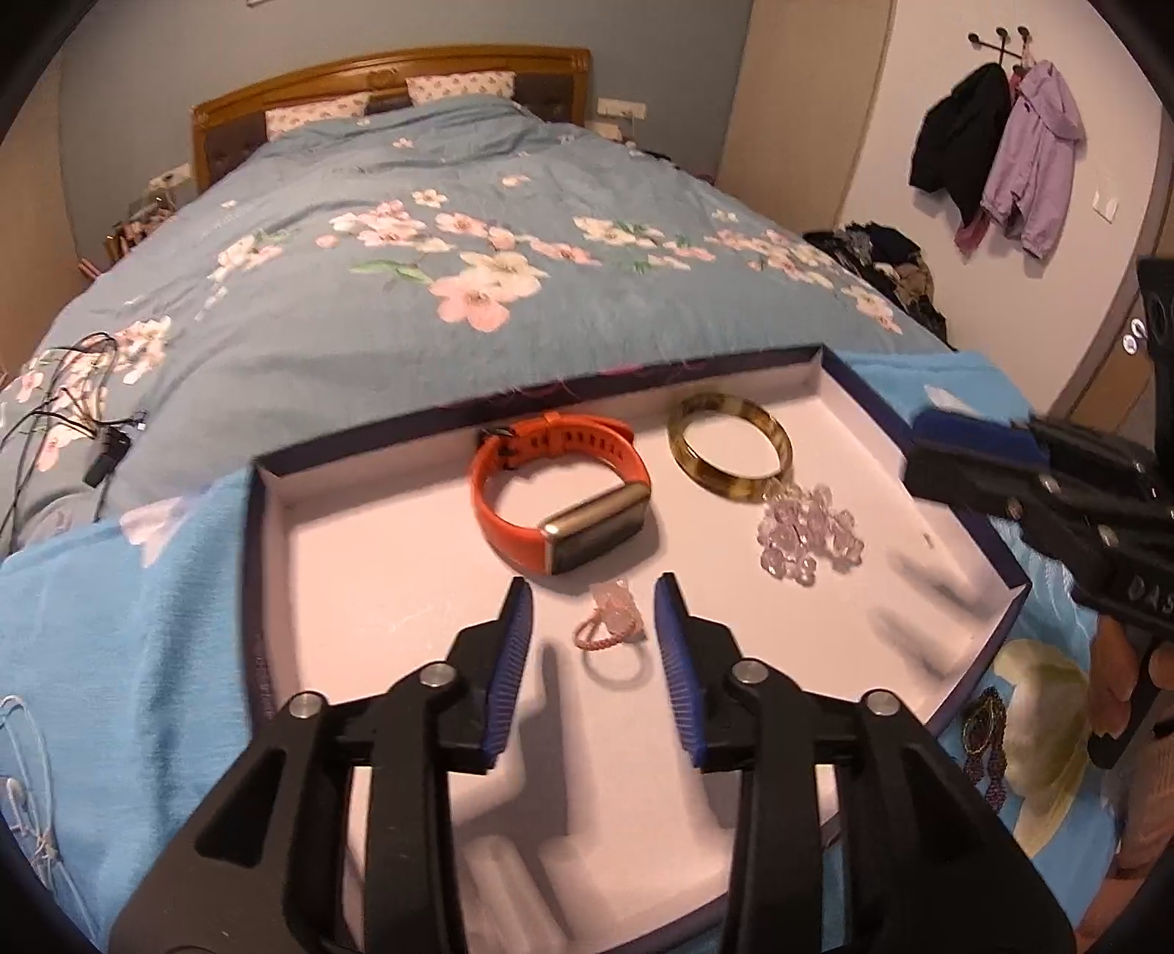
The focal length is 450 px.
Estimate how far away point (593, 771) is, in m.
0.112
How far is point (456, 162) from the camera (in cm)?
93.8
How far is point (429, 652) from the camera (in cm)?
13.0
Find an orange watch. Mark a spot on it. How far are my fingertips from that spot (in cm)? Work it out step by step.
Where the fingertips would meet: pixel (591, 591), depth: about 13.1 cm
Orange watch: pixel (596, 525), depth: about 14.3 cm
Ahead = object depth - fingertip depth = 14.3 - 13.1 = 1.2 cm
Right of the fingertips: about 0.2 cm
Down from the fingertips: about -1.8 cm
Distance = sqrt(ahead^2 + right^2 + down^2) = sqrt(1.2^2 + 0.2^2 + (-1.8)^2) = 2.2 cm
